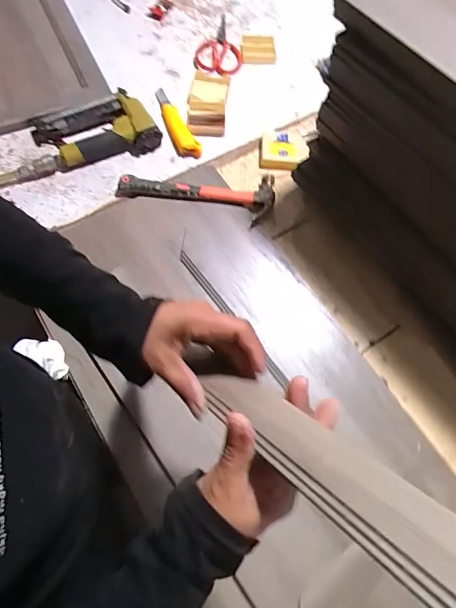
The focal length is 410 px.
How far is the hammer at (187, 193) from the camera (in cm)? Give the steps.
Opposite edges: (114, 195), (275, 195)
Physical size across the view ≈ 27.6 cm
Size in pixels = 275 − 114 = 161 px
Depth = focal length × physical size / size in pixels = 410 × 27.6 / 161 = 70.3 cm
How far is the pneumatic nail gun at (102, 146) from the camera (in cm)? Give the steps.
Opposite edges: (36, 146), (144, 106)
Physical size across the view ≈ 20.2 cm
Size in pixels = √((144 − 36)² + (146 − 106)²) = 115 px
Depth = focal length × physical size / size in pixels = 410 × 20.2 / 115 = 72.0 cm
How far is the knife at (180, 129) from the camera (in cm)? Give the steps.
Opposite edges: (155, 92), (198, 158)
Physical size across the view ≈ 14.6 cm
Size in pixels = √((198 − 155)² + (158 − 92)²) = 79 px
Depth = focal length × physical size / size in pixels = 410 × 14.6 / 79 = 75.8 cm
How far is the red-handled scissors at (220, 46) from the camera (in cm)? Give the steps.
Opposite edges: (223, 14), (223, 75)
Physical size across the view ≈ 13.0 cm
Size in pixels = 75 − 14 = 61 px
Depth = focal length × physical size / size in pixels = 410 × 13.0 / 61 = 87.4 cm
